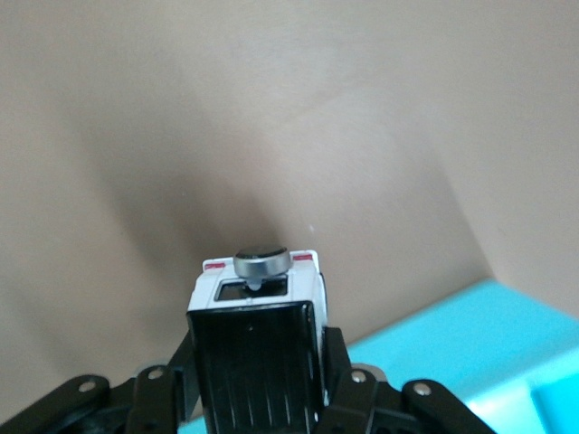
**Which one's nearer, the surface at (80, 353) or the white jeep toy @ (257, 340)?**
white jeep toy @ (257, 340)

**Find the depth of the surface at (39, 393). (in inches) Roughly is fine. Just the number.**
11

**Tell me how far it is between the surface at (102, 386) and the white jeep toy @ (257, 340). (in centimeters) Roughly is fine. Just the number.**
5

